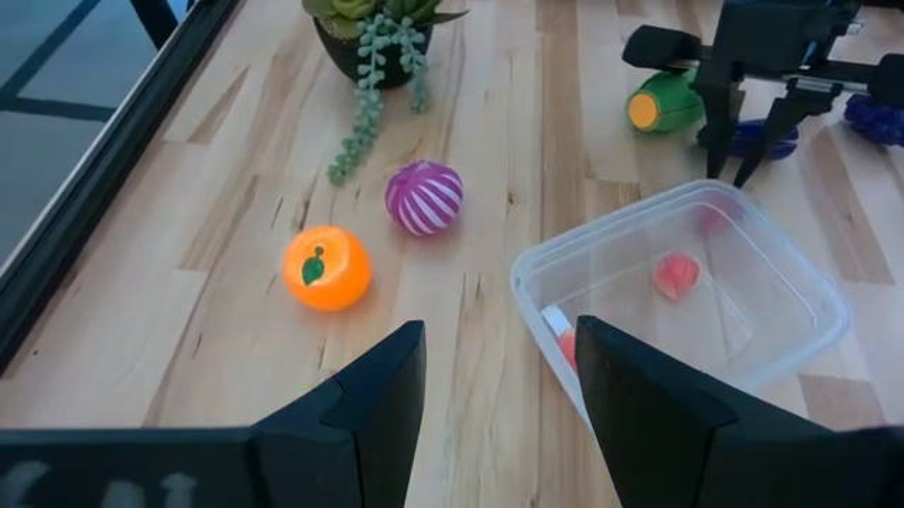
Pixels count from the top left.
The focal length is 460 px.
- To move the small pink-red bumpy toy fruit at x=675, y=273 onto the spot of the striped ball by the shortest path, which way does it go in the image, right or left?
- left
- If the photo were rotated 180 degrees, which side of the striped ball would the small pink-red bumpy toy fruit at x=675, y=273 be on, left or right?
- left
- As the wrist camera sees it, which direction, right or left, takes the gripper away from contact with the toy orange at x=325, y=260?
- right
